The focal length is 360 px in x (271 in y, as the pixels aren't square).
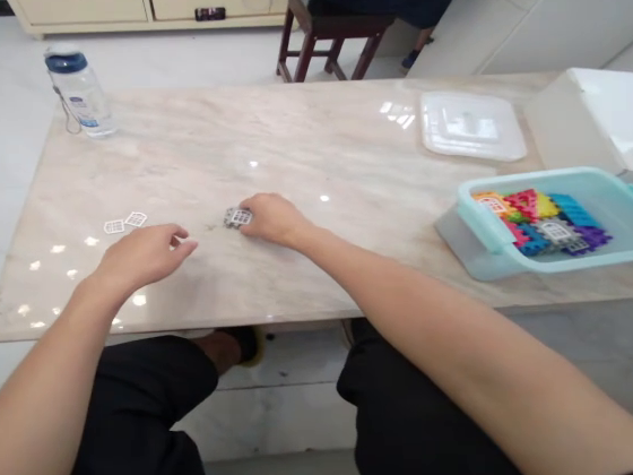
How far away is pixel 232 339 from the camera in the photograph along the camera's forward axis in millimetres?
681

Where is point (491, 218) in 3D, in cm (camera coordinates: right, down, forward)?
(21.8, -3.7, 54.2)

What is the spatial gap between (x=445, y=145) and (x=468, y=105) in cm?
19.3

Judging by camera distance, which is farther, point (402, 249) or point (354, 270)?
point (402, 249)

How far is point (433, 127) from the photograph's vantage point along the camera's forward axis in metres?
0.803

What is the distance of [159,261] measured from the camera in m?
0.362

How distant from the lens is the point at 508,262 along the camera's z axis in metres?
0.542

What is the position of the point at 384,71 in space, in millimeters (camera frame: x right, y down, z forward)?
(292, -970, 1593)

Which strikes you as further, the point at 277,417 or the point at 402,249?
the point at 277,417

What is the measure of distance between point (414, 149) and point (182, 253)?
22.31 inches

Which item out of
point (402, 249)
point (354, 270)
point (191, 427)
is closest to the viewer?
point (354, 270)

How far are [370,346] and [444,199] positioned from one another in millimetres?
438

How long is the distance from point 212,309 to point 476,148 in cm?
64.7

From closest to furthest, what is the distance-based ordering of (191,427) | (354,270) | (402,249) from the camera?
(354,270) → (402,249) → (191,427)

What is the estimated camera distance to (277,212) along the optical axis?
48.4 cm

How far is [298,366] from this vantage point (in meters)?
0.945

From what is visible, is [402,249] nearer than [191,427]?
Yes

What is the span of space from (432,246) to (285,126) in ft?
1.361

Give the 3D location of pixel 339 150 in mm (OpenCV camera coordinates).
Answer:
(43, -233, 733)

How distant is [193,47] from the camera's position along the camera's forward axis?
1601 millimetres

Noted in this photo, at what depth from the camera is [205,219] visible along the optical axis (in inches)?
22.90

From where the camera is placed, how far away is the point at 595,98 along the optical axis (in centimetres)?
73.3

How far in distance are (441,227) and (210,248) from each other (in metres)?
0.381
